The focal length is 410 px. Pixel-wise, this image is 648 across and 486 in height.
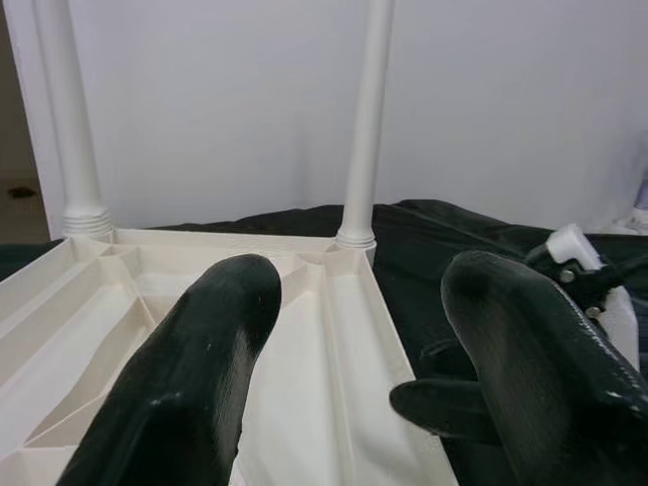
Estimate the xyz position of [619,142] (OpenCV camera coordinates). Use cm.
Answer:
(64.7, -22.1, 90.9)

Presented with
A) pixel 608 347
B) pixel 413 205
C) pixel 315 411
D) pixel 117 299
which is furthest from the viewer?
pixel 413 205

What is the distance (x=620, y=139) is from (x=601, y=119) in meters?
0.07

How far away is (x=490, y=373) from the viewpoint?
0.08 meters

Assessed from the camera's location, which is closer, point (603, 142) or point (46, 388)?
point (46, 388)

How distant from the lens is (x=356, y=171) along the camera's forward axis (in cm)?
49.3

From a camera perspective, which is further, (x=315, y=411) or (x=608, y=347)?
(x=315, y=411)

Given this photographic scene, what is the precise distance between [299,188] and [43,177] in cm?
36.8

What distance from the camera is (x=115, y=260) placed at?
1.355 ft

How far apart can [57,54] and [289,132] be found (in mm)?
328

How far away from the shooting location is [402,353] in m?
0.29

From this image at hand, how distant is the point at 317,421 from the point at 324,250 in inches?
10.12

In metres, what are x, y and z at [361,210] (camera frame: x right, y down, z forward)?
(0.042, -0.039, 0.501)

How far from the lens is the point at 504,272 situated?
0.08m

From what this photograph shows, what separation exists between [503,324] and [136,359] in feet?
0.21

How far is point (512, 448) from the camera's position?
0.230 ft

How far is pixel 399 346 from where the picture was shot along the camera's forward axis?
0.30 m

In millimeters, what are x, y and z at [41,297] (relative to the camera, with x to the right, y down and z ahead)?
(-241, 47, 345)

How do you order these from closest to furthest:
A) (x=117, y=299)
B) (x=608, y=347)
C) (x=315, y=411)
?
(x=608, y=347) → (x=315, y=411) → (x=117, y=299)

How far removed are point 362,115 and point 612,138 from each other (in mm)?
733

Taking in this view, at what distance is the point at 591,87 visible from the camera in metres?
0.86

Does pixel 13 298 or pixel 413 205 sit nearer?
pixel 13 298

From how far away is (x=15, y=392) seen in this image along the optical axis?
0.871ft
